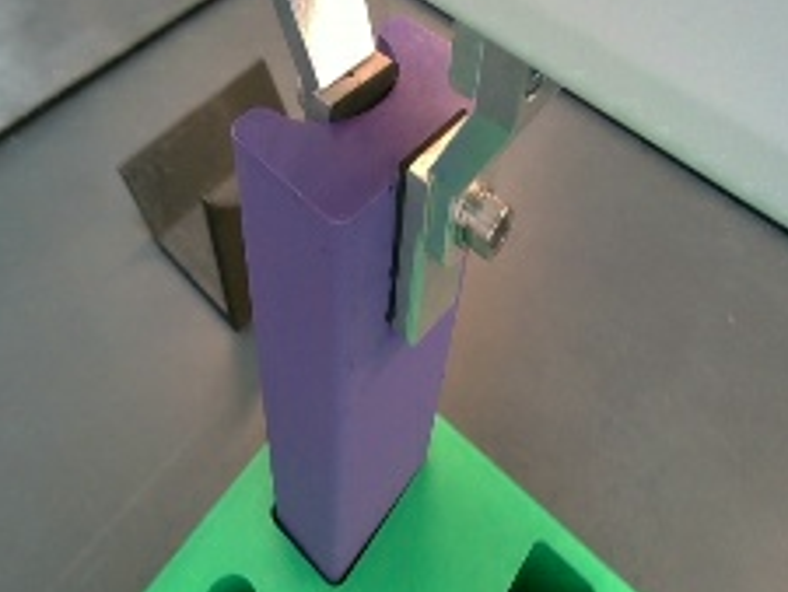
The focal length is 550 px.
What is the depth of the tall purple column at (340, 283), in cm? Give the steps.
True span ≈ 13.0 cm
Edge pixels: (322, 572), (351, 121)
Apparent span = √((351 − 322)² + (572 − 121)²) = 452 px
Distance from the camera = focal length × true span ÷ apparent span = 550 × 13.0 ÷ 452 = 15.8 cm
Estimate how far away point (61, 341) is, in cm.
32.5
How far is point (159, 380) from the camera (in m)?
0.313
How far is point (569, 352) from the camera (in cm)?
32.1
